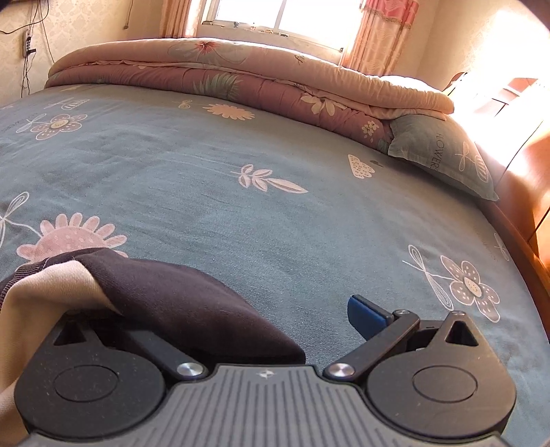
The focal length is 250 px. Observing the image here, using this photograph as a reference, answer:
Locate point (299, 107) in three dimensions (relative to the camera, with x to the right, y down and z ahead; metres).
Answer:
(0.107, -0.412, 0.742)

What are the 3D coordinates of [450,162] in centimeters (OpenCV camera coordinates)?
(55.3, -22.2, 60.0)

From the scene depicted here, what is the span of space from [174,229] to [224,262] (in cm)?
7.4

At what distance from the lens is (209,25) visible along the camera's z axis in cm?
179.7

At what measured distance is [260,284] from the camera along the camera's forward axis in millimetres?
246

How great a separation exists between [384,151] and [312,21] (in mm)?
1959

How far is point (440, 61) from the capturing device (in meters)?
1.36

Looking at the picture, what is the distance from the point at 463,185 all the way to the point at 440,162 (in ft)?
0.40

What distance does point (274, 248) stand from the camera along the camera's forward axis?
0.29 metres

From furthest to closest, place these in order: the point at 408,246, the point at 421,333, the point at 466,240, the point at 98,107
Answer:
the point at 98,107 > the point at 466,240 > the point at 408,246 > the point at 421,333

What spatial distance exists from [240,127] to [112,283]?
0.57m

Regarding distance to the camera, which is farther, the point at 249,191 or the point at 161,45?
the point at 161,45

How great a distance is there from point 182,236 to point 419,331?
0.25m

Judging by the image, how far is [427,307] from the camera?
27.2 centimetres

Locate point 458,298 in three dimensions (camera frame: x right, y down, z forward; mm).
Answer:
(290, 93, 298)

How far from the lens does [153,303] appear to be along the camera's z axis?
3.24 inches

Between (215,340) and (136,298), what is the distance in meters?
0.03

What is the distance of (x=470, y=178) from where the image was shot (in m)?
0.60

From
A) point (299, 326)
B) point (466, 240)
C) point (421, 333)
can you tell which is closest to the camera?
point (421, 333)

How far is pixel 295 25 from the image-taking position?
1771 millimetres

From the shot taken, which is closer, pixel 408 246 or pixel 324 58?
pixel 408 246

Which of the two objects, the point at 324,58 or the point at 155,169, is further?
the point at 324,58

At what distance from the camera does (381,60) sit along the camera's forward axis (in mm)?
1670
